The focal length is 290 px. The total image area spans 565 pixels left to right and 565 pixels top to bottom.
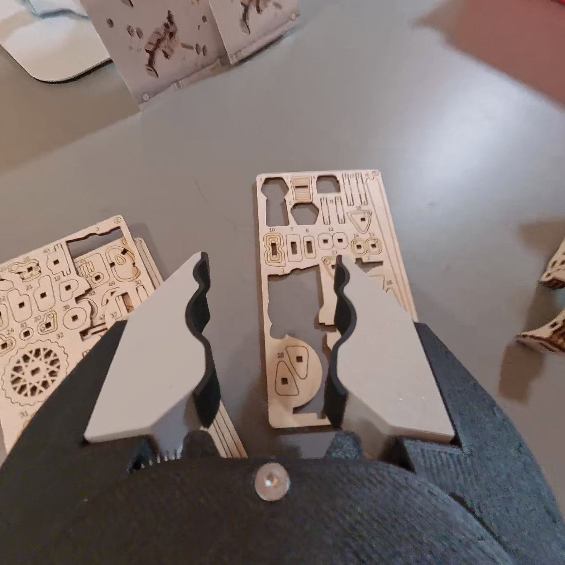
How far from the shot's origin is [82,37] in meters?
0.265

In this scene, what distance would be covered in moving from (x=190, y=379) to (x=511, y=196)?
246 mm

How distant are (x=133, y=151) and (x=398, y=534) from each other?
0.259 m

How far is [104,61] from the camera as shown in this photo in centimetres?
25.4

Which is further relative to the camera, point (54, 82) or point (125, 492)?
point (54, 82)

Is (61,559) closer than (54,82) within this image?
Yes

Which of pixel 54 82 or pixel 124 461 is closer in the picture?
pixel 124 461

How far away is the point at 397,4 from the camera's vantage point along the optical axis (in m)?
0.297

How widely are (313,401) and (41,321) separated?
0.511ft

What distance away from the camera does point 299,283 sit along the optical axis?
18.1 cm

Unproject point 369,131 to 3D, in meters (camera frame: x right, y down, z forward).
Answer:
(0.069, -0.119, 0.231)

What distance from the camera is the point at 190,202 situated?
0.666 feet

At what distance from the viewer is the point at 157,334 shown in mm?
85

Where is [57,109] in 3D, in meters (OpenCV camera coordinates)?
(-0.185, -0.141, 0.235)

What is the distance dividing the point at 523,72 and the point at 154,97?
32.1 centimetres

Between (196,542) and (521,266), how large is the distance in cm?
22.5

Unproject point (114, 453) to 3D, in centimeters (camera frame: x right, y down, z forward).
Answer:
(-3.4, 3.4, 5.7)

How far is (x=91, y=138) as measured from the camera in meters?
0.224

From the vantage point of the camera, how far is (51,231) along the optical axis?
0.192 meters

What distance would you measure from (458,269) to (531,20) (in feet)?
0.972

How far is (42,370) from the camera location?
0.482 ft
